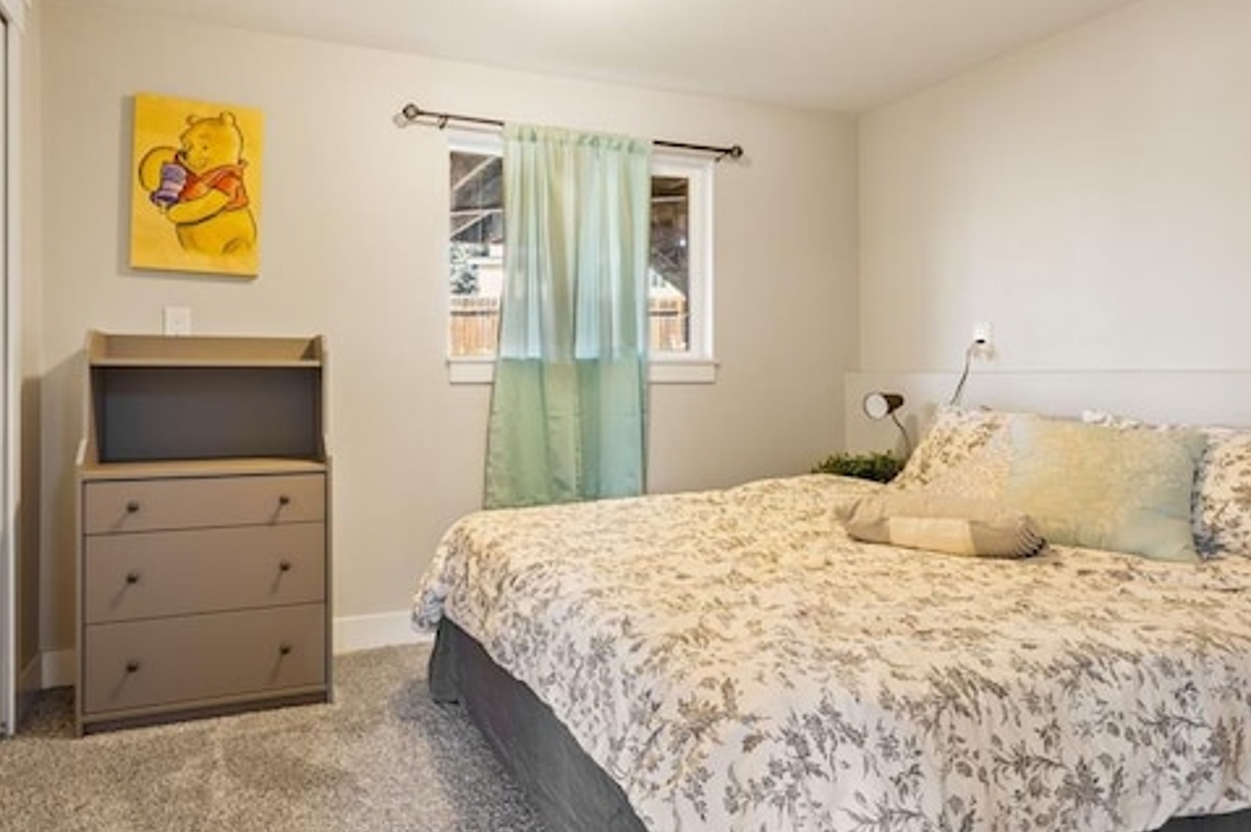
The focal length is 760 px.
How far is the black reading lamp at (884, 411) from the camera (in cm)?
337.3
